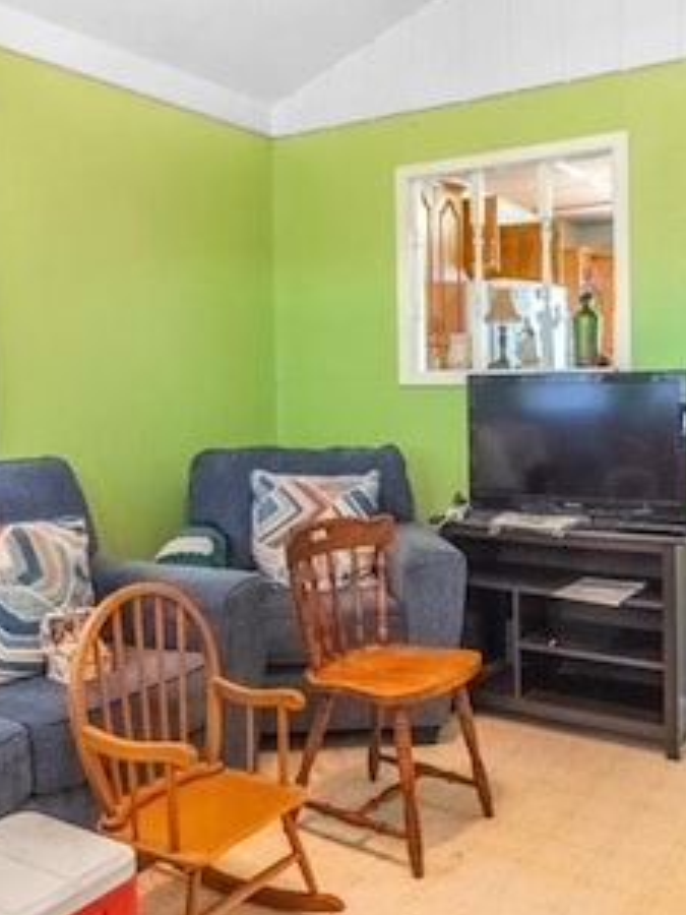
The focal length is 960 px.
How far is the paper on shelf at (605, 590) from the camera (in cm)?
336.5
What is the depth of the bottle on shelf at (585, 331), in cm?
374.4
